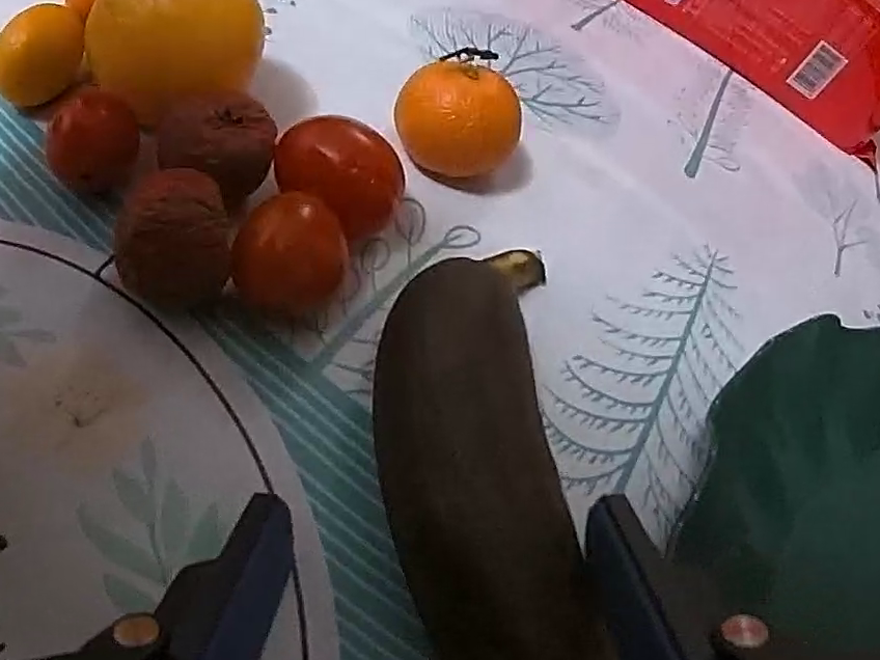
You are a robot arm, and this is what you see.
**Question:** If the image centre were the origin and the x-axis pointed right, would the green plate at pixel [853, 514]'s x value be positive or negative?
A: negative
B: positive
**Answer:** B

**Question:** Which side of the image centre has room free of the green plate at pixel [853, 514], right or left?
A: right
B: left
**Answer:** B

